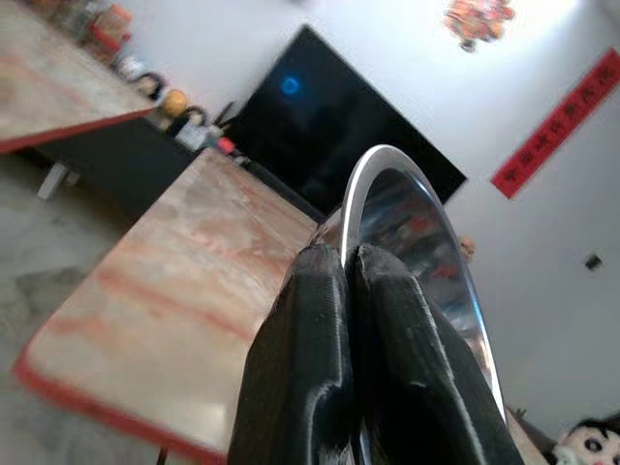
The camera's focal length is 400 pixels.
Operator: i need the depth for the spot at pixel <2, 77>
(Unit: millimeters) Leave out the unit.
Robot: 518
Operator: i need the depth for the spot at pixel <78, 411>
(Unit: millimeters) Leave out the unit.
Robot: 230
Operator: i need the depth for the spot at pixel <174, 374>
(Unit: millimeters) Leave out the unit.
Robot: 280
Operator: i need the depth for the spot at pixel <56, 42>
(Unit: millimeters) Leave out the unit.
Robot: 857
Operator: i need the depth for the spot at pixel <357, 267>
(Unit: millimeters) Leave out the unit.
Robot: 90
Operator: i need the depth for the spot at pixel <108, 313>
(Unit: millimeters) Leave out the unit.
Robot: 286
